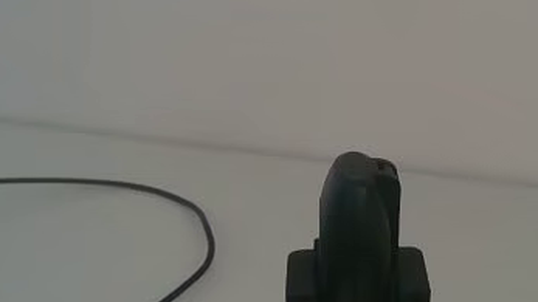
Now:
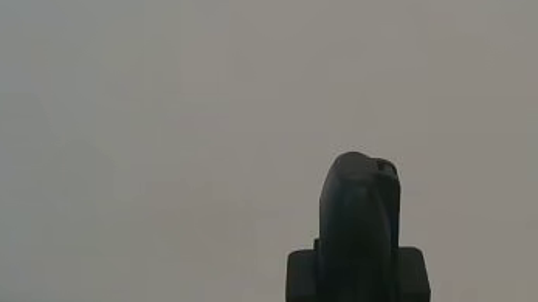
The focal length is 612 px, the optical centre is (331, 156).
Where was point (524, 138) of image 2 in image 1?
out of view
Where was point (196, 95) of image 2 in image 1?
out of view
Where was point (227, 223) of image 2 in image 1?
[241, 25]
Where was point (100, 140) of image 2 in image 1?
out of view
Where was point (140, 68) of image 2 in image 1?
out of view
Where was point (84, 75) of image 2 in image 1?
out of view
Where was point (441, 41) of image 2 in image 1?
out of view
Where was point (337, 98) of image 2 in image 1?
out of view
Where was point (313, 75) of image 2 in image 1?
out of view
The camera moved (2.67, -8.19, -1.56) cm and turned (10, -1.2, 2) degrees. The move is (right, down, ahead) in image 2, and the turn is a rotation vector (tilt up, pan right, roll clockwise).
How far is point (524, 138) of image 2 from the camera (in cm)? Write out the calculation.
Same point in image 1: out of view, so can't triangulate
Depth ≈ 49.1 cm
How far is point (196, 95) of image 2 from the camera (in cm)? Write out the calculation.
Same point in image 1: out of view, so can't triangulate
Depth ≈ 54.1 cm
